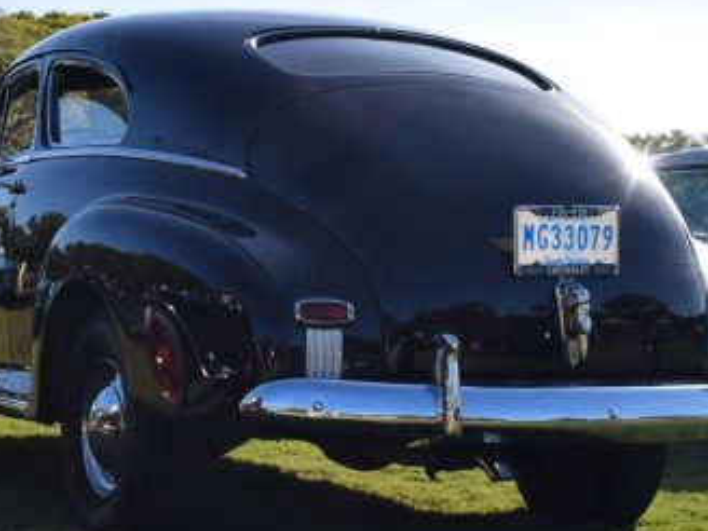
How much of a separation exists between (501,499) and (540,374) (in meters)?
1.78

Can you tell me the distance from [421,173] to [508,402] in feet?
2.56

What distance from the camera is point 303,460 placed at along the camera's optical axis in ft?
23.3

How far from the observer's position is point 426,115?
506cm

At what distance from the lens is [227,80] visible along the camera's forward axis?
523cm

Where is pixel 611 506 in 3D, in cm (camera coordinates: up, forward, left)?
(-85, 571, -91)

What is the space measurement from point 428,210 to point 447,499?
1.90m

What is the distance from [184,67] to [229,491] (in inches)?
69.4

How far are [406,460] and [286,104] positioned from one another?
117 centimetres

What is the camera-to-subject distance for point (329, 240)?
463 centimetres

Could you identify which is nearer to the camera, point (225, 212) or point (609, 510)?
point (225, 212)

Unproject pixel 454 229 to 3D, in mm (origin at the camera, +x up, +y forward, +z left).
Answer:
(104, 4696, -293)

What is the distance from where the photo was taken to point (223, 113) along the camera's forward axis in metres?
5.11

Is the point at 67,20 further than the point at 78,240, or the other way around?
the point at 67,20

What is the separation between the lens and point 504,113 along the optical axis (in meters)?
5.17

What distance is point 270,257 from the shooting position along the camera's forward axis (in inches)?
181

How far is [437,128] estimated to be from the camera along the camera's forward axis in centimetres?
500

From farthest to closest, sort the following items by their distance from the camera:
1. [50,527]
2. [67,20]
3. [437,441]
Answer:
[67,20]
[50,527]
[437,441]

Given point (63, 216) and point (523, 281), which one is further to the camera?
point (63, 216)

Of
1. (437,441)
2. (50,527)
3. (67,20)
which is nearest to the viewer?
(437,441)

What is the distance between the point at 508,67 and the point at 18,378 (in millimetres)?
2088

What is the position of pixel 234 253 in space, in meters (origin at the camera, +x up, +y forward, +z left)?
(0.03, 4.64, 0.35)

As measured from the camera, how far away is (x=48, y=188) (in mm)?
5790
